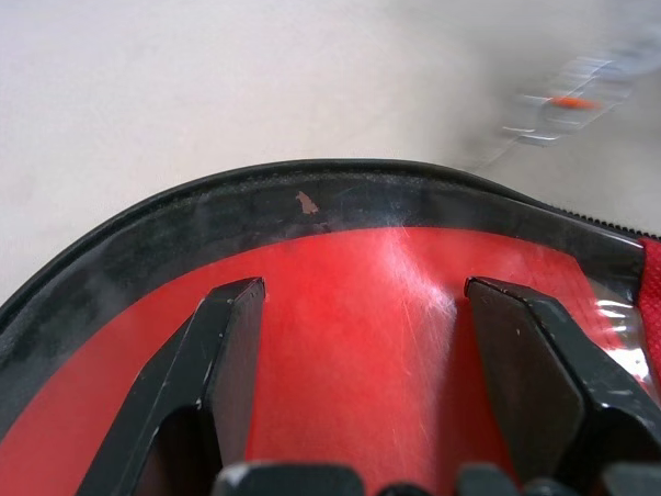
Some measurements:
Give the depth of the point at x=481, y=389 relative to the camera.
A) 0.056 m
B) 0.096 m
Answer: B)
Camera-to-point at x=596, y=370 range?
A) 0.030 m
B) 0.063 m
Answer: B)
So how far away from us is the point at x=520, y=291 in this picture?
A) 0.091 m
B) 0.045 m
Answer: A)
